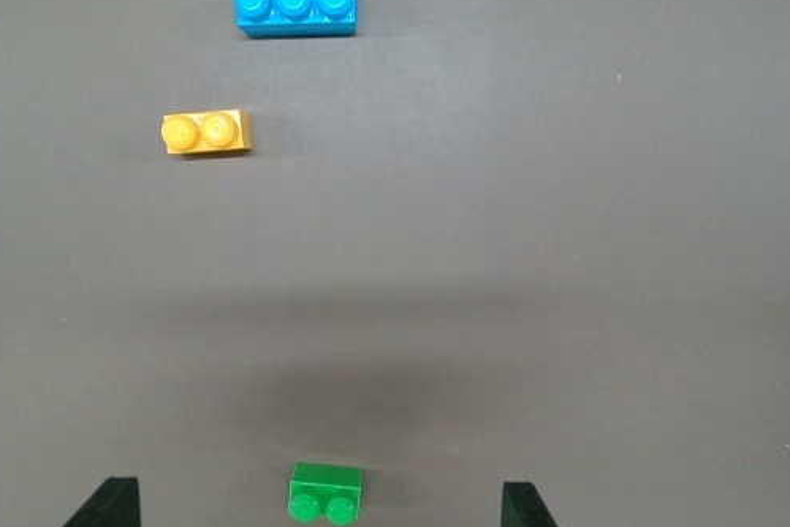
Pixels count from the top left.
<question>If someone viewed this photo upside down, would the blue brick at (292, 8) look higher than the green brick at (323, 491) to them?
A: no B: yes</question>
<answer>A</answer>
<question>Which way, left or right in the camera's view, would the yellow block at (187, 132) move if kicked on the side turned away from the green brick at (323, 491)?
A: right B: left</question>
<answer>A</answer>
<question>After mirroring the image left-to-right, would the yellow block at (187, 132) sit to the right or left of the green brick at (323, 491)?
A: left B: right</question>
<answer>B</answer>
